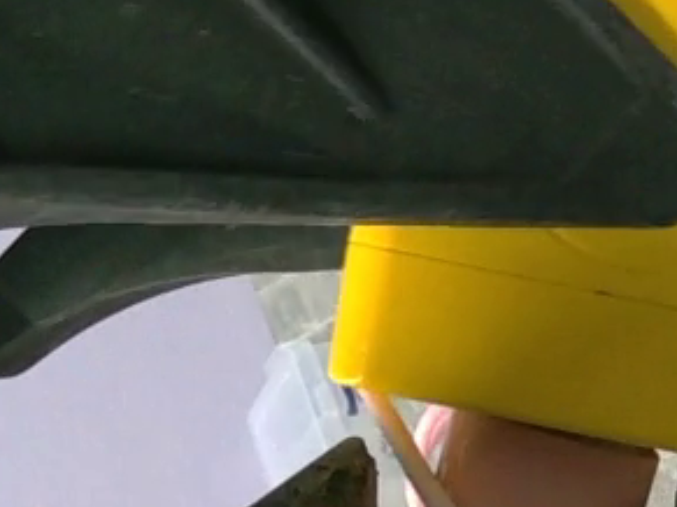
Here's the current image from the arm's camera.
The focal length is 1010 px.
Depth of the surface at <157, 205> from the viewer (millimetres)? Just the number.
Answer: 103
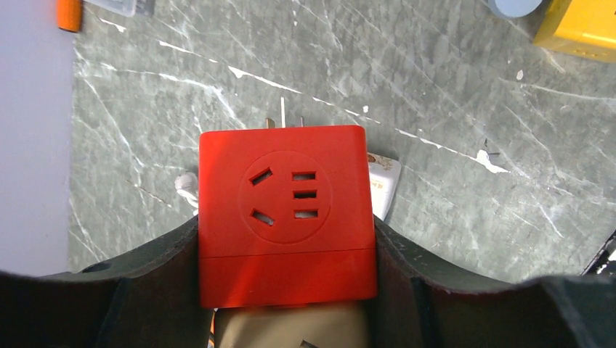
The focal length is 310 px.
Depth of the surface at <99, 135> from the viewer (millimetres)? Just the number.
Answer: 495
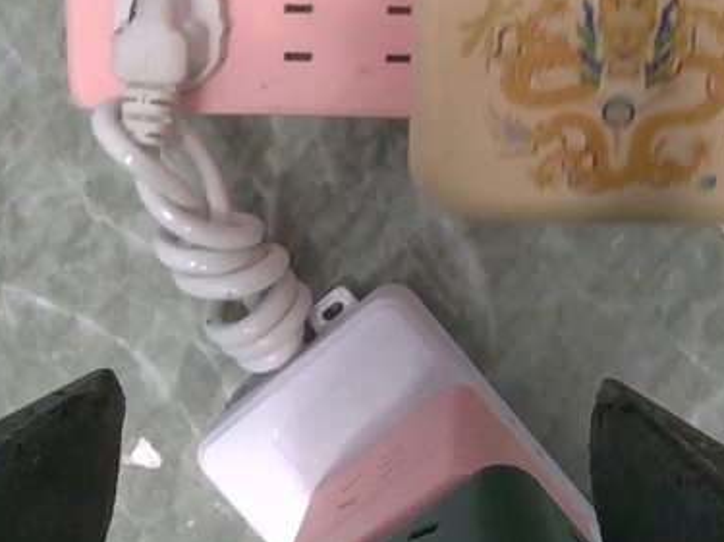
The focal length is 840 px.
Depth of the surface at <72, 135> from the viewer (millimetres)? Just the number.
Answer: 266
